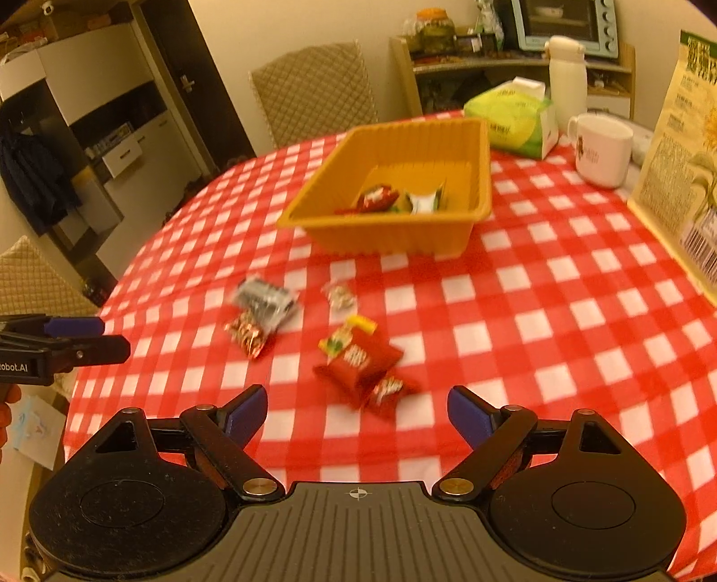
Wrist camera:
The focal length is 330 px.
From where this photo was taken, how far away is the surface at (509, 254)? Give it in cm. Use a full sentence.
The surface at (509, 254) sits 31.3 centimeters from the camera.

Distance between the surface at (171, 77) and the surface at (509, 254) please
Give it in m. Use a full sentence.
The estimated distance from the surface at (509, 254) to the surface at (171, 77) is 3.476 meters.

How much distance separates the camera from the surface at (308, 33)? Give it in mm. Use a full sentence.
Looking through the camera, the surface at (308, 33) is about 1007 millimeters away.

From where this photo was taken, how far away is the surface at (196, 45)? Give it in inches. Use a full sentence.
In this image, the depth of the surface at (196, 45) is roughly 81.0 inches.

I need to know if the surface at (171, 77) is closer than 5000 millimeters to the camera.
Yes

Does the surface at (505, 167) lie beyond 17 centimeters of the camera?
Yes

